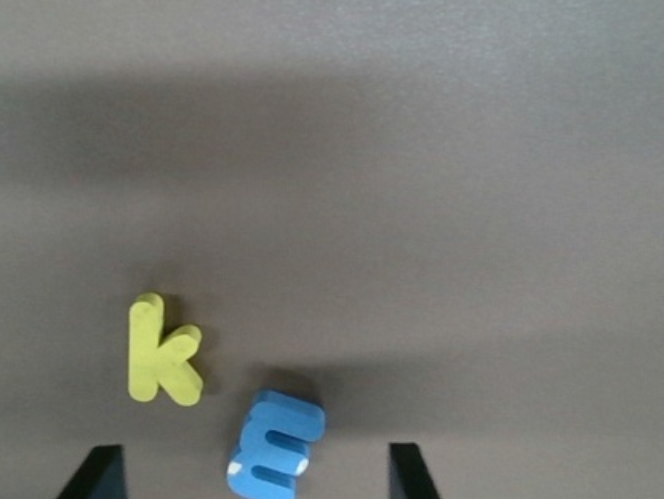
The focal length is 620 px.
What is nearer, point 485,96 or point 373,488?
point 485,96

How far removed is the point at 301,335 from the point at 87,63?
0.330ft

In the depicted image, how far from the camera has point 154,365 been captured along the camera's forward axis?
0.185 metres

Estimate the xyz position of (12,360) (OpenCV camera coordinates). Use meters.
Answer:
(-0.102, 0.035, 0.191)

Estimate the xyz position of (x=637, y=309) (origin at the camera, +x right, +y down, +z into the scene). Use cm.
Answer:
(9.3, 1.8, 19.3)

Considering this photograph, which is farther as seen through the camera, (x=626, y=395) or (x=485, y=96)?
(x=626, y=395)

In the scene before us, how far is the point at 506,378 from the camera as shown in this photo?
0.652ft

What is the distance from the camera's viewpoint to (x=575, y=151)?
0.179 m

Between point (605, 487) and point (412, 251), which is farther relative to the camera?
point (605, 487)

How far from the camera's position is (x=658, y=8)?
168mm

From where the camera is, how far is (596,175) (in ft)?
0.593

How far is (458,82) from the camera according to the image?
0.564 ft

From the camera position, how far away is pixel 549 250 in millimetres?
187

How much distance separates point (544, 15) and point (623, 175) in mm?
51

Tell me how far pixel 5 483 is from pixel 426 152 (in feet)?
0.579

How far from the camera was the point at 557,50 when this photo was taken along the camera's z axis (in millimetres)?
171

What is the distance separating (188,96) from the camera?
17.0 centimetres

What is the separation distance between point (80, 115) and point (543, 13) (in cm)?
13.0

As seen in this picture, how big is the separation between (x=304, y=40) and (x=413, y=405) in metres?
0.117

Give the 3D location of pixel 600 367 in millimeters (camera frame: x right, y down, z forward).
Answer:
(84, 37, 199)

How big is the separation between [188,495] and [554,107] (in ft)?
0.552
